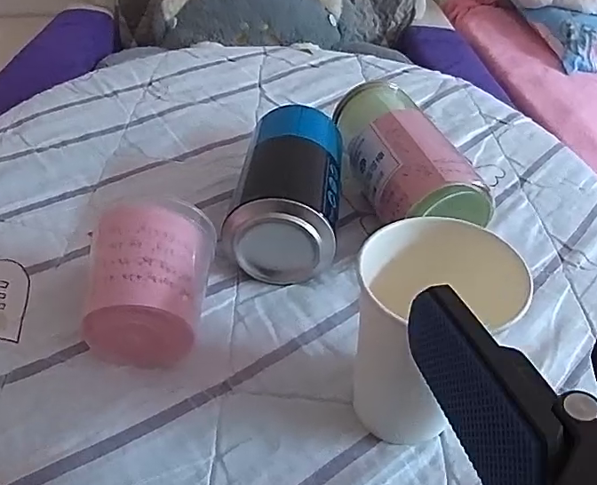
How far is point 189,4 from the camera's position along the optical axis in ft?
3.213

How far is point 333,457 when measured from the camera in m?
0.237

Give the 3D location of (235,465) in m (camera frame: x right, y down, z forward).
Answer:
(-0.023, 0.100, 0.230)

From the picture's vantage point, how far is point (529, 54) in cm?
102.4

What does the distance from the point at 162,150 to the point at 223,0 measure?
0.680m

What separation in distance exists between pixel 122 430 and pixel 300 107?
0.230m

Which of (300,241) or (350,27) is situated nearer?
(300,241)

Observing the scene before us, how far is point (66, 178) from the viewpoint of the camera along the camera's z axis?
0.369m

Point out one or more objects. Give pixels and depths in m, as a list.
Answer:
- blue-and-black can [283, 200]: 0.286 m
- green-and-pink jar [413, 162]: 0.320 m
- grey plush cushion [252, 4]: 0.966 m
- white paper cup [386, 355]: 0.207 m
- striped quilt [191, 481]: 0.221 m
- pink cup [146, 282]: 0.238 m

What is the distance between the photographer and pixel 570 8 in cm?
104.3

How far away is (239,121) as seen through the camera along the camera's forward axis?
0.455m

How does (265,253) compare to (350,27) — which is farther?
(350,27)

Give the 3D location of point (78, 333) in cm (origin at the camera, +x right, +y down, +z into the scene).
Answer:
(-11.3, 5.1, 27.1)

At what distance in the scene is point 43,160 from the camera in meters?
0.382

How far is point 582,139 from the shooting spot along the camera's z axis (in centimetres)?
78.0

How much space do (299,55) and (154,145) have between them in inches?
9.10

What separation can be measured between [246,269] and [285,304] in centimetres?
3.0

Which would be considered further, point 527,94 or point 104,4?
point 104,4
